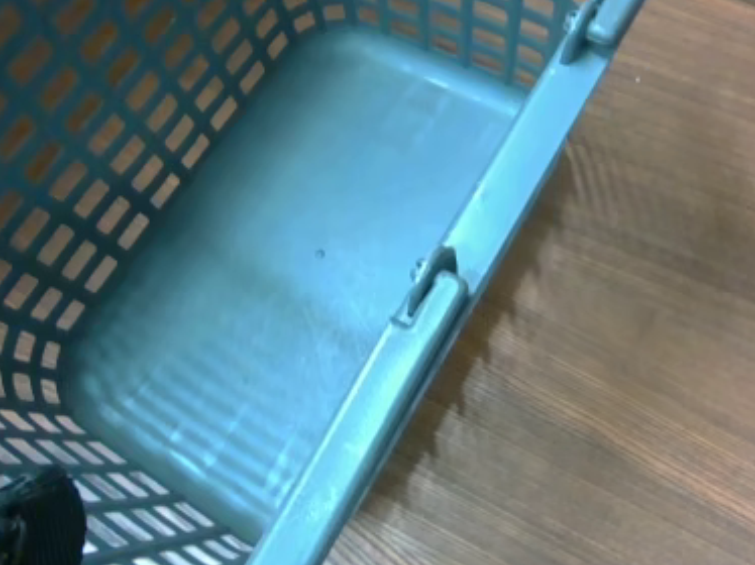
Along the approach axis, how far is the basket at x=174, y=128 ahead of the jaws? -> 14.8 in
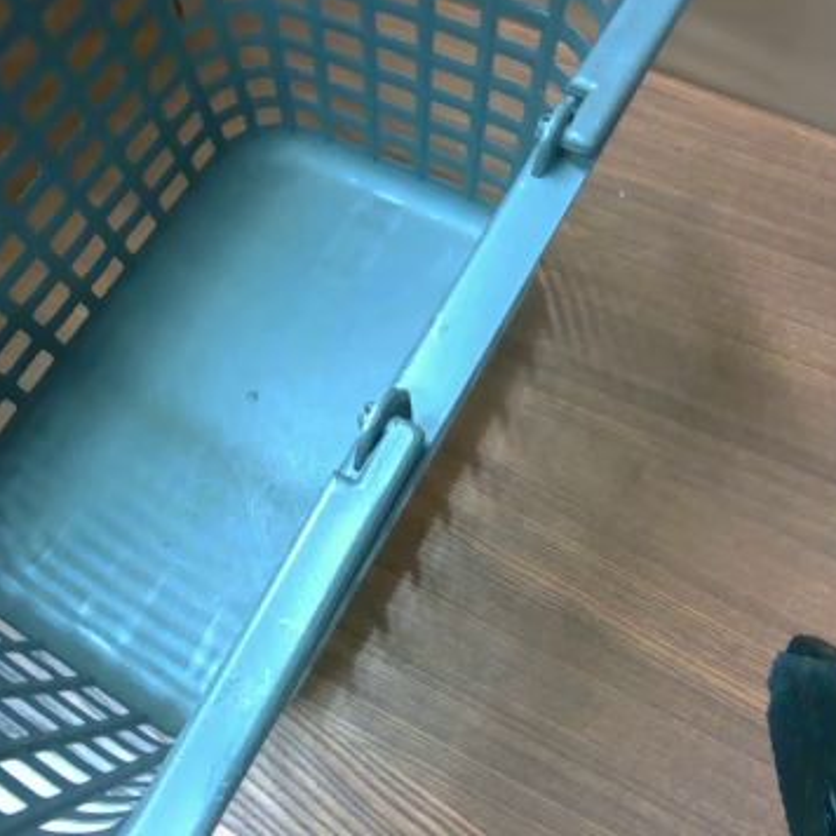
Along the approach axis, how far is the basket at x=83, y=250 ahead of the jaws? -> 14.8 in
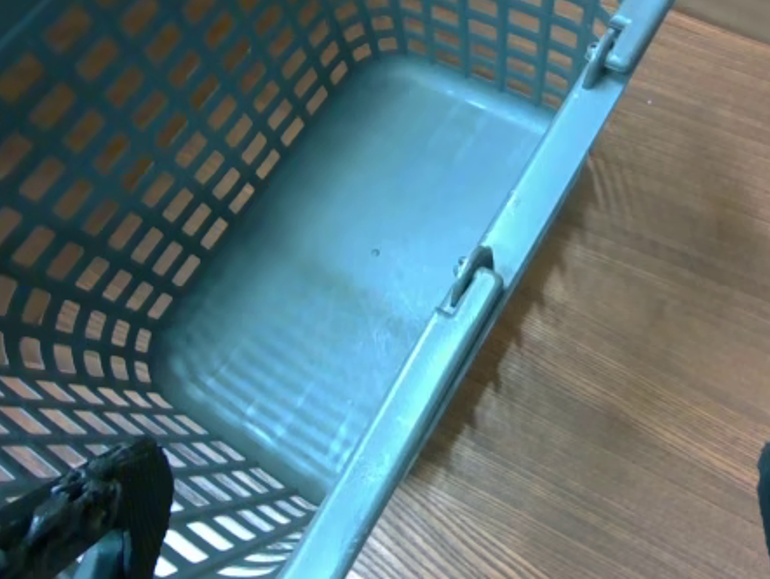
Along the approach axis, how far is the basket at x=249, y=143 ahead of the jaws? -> 14.7 in
